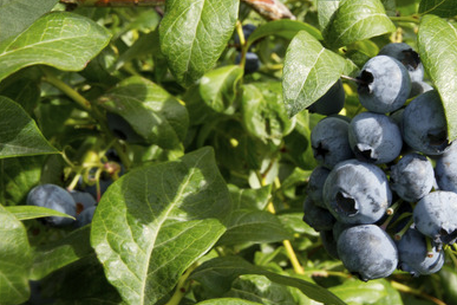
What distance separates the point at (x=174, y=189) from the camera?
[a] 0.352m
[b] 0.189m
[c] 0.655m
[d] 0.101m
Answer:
b
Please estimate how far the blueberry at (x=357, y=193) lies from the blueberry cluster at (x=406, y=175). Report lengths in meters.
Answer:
0.014m
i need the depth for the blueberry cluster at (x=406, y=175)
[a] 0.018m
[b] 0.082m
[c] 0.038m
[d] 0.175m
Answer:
d
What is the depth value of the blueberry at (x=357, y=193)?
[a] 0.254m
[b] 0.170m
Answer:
b
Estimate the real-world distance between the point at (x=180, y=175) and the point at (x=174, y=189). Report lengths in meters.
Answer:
0.005m
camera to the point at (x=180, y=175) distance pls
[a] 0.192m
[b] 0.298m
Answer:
a
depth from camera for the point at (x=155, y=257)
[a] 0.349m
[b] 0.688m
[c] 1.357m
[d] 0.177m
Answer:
d
